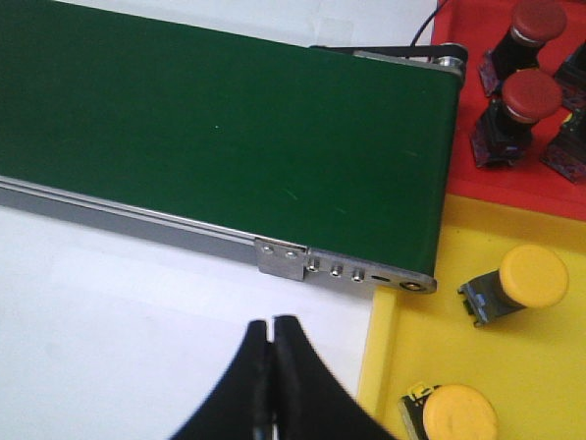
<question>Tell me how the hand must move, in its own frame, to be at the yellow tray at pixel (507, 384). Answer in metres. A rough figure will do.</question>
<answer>Right: 0.16 metres, down: 0.15 metres and forward: 0.17 metres.</answer>
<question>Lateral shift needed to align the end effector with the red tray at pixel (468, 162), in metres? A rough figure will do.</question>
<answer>Right: 0.15 metres.</answer>
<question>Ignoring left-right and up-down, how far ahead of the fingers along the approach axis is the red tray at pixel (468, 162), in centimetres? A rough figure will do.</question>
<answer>28 centimetres.</answer>
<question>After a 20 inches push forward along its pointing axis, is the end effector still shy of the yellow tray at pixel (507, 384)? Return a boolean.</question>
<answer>False</answer>
